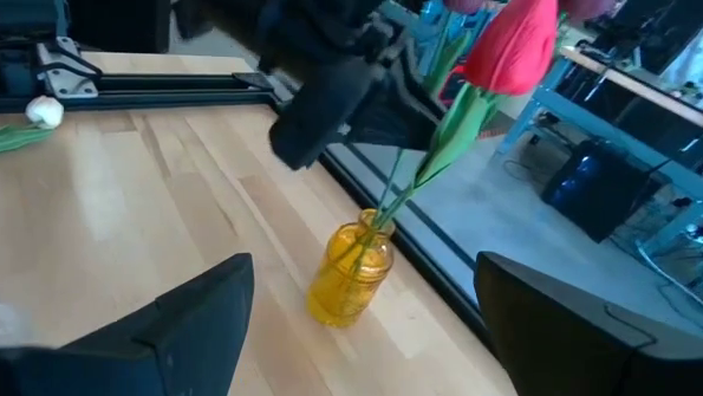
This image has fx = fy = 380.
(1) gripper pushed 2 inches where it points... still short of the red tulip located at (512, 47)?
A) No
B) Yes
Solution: B
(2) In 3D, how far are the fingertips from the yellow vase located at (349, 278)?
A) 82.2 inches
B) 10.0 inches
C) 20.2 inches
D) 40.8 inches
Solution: B
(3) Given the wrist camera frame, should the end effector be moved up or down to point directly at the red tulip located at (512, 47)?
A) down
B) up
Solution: B
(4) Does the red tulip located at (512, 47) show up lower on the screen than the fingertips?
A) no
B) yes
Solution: A
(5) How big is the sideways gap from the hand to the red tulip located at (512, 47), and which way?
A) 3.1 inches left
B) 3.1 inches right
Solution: B
